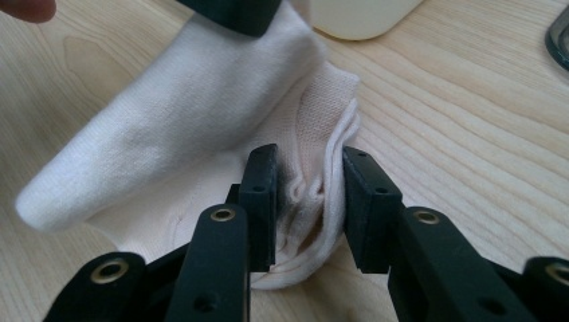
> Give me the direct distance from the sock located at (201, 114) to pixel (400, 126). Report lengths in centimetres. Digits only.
8.9
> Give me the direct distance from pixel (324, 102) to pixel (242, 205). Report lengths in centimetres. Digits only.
5.0
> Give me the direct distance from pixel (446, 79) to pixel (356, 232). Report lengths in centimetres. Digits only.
10.3
